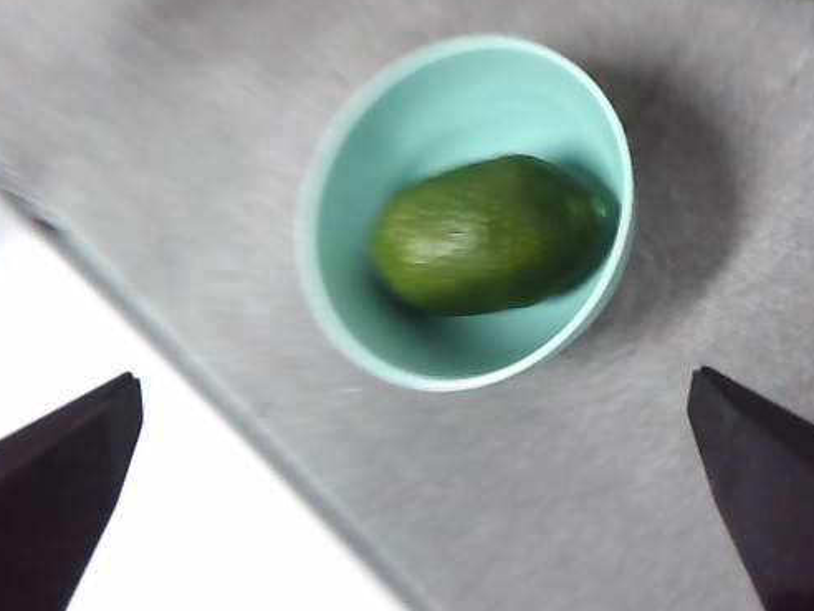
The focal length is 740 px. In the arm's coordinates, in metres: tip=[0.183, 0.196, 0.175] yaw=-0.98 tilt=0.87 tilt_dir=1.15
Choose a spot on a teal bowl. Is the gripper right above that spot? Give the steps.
Teal bowl: at (480, 96)
Going straight down, the gripper lands at: (660, 438)
Offset right in the picture ≈ -0.045 m
Offset up in the picture ≈ 0.122 m
Picture right, in the arm's axes = (cos(yaw), sin(yaw)) = (cos(-0.98), sin(-0.98)) = (0.557, -0.830)
Picture up, in the arm's axes = (-sin(yaw), cos(yaw)) = (0.830, 0.557)
Move = offset right * picture right + offset up * picture up = -0.045 * (0.557, -0.830) + 0.122 * (0.830, 0.557) = (0.076, 0.105) m
Goal = tip + move = (0.183, 0.196) + (0.076, 0.105) = (0.259, 0.301) m
Length of the move = sqrt(0.076^2 + 0.105^2) = 0.130 m
Lined up (within 0.02 m)? 0.130 >= 0.02, so no
